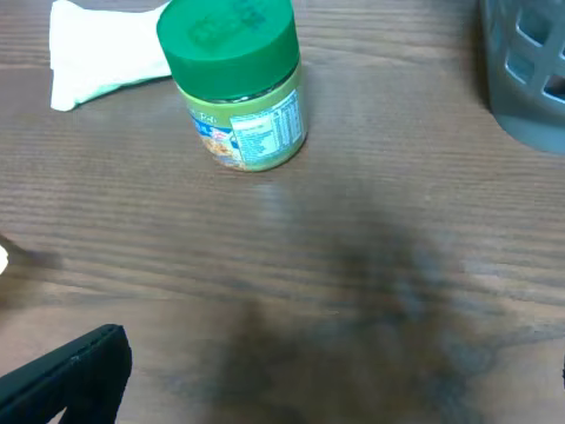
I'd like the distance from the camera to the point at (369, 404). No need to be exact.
6 inches
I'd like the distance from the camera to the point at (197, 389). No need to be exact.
7 inches
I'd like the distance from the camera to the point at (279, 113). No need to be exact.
8 inches
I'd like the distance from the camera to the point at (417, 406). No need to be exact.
6 inches
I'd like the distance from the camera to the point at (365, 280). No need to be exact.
8 inches
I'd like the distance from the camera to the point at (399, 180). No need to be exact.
9 inches
